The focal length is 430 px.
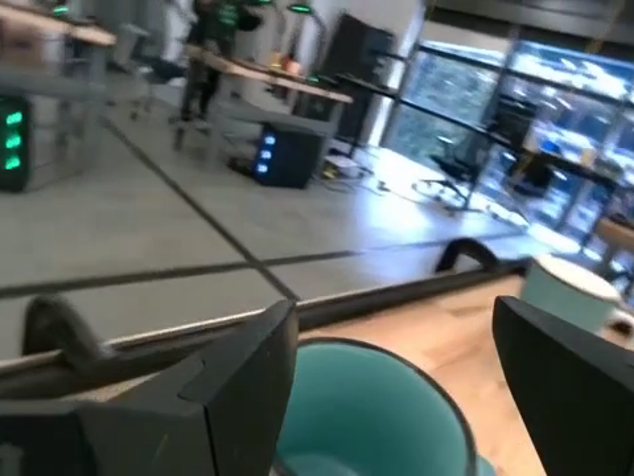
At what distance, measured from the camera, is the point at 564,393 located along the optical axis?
0.072 metres

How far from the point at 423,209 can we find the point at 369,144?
140.7 cm

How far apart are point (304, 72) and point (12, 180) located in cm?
221.8

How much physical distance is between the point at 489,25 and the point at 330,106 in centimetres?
218.1

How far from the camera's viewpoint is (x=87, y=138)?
9.093ft

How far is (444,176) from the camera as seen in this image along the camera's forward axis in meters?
4.815

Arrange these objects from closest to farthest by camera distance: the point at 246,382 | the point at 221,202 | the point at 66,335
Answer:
the point at 246,382
the point at 66,335
the point at 221,202

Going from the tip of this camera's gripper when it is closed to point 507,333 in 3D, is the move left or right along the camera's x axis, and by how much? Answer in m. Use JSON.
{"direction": "right", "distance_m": 0.024}

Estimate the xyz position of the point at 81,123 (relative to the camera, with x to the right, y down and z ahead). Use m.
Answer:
(-1.416, -0.690, 2.707)

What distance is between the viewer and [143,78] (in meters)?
3.921

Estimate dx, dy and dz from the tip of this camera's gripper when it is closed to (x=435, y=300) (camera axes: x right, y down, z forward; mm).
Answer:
(140, 64, 458)

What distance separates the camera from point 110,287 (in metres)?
1.795

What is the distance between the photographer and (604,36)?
12.462 ft

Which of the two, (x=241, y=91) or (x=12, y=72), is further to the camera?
(x=241, y=91)

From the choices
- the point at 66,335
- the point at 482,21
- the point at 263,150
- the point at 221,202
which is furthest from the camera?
the point at 482,21

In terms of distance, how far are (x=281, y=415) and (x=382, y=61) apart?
461.0cm

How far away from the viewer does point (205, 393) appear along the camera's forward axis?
2.45 inches

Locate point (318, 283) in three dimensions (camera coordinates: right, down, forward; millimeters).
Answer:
(16, 242, 2282)

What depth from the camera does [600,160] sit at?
379.4 cm

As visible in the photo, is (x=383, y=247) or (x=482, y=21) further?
(x=482, y=21)

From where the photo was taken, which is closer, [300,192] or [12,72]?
[12,72]

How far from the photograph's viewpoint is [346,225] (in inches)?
128.03

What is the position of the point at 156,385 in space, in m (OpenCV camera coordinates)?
(-0.024, 0.022, 0.065)

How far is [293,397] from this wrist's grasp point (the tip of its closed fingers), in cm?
15.8

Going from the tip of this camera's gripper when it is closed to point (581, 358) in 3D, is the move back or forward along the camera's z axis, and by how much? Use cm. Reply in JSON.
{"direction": "back", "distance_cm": 4.1}

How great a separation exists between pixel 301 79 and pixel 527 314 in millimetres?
3576

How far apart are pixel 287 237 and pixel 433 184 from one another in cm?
277.1
